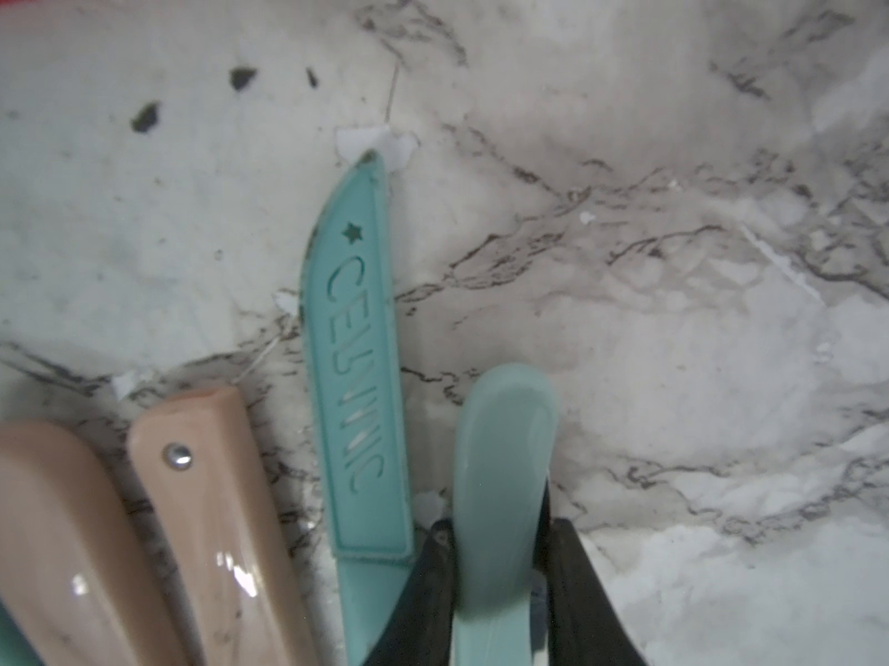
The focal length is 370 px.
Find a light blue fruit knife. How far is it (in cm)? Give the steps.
Pixel: (346, 281)
Endpoints: (314, 412), (401, 405)
Span in pixels = √((401 - 314)² + (412 - 405)²) = 87 px
Actual span ≈ 1.8 cm
Distance = focal length · actual span / span in pixels = 370 · 1.8 / 87 = 7.7 cm
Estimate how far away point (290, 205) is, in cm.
7.8
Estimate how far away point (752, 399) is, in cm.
10.3
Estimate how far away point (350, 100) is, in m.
0.076
